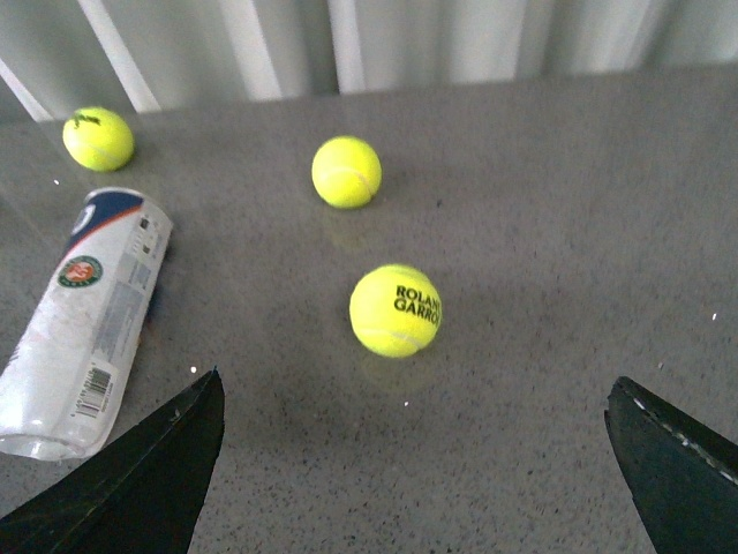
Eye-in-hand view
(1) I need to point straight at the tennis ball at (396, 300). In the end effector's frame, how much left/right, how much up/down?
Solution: right: 0.4 inches / down: 4.0 inches
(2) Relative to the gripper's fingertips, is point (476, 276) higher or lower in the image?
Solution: higher
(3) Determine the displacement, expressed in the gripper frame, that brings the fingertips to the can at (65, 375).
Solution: left: 8.1 inches / down: 5.2 inches / forward: 5.9 inches
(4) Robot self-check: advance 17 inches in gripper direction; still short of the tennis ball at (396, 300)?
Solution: no
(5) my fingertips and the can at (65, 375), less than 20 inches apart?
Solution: yes
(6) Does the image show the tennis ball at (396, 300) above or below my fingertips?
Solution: above
